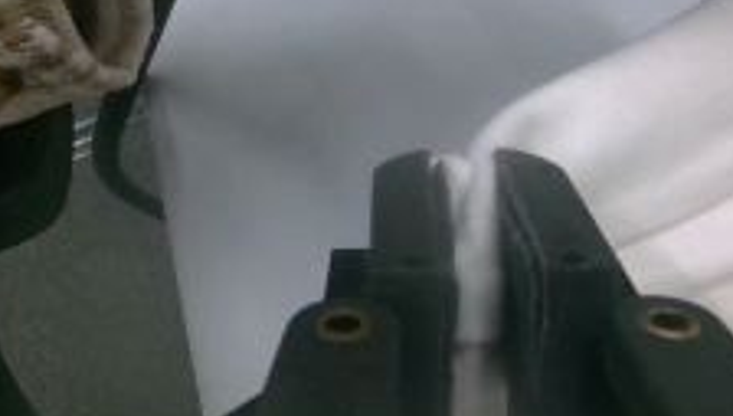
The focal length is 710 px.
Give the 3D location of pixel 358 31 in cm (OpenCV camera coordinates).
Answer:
(-0.3, -6.7, 26.4)

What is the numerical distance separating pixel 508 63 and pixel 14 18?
15.4 cm

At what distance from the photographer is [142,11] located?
0.180 metres

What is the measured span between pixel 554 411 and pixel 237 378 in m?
0.132

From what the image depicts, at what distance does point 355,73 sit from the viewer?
25.2cm

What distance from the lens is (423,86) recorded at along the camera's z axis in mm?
243

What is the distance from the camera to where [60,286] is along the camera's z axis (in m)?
1.078

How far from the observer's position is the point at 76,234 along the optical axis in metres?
1.126

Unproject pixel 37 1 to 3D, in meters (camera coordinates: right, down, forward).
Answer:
(-0.069, -0.043, 0.149)

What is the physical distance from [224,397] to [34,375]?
3.055ft

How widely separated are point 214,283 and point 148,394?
81.4 cm

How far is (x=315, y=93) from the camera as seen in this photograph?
0.250 m

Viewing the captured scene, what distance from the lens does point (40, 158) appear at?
21.7 centimetres

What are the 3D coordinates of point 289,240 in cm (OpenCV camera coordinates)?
(-2.3, 1.0, 21.7)

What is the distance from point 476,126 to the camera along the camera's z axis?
0.752 feet

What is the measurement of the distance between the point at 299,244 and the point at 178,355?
2.692 ft

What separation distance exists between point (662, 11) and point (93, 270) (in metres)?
0.991

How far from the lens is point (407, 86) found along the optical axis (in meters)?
0.244
